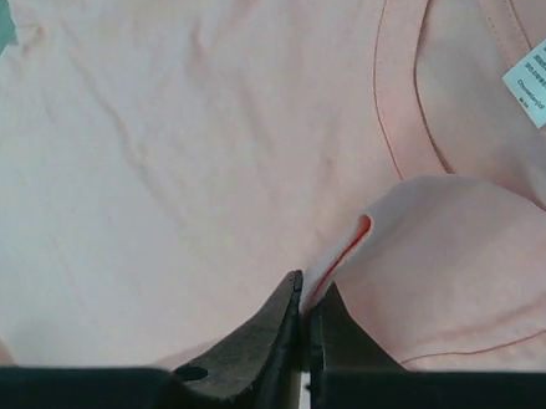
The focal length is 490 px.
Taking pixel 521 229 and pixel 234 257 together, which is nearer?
pixel 521 229

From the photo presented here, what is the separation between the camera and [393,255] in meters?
0.25

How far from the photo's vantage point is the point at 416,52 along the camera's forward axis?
0.21 meters

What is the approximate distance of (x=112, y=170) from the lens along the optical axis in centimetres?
34.9

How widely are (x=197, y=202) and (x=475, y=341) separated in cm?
18.2

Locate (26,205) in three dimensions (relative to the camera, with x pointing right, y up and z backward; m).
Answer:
(-0.201, -0.002, -0.424)

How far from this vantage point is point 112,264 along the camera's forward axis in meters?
0.38

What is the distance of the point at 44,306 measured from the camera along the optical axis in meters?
0.46

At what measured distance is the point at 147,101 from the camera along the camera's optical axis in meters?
0.31

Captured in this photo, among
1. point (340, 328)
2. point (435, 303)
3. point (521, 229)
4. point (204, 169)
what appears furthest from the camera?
point (204, 169)

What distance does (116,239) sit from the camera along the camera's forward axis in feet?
1.22

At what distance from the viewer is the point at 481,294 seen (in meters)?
0.23

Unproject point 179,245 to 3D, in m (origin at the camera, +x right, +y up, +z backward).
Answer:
(-0.061, -0.028, -0.334)

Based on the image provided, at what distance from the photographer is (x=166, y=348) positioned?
380 millimetres

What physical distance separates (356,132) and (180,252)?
6.19 inches

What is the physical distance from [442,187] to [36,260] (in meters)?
0.36

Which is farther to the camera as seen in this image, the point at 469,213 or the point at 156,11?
the point at 156,11

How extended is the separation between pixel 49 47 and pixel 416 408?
0.37 metres

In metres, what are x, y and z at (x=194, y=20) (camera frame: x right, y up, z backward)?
(-0.041, 0.098, -0.272)

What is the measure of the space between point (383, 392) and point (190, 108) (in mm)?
274

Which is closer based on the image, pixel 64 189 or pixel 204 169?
pixel 204 169

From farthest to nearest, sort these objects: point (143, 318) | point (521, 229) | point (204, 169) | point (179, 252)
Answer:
point (143, 318) > point (179, 252) > point (204, 169) > point (521, 229)

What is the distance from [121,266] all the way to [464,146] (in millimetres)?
269
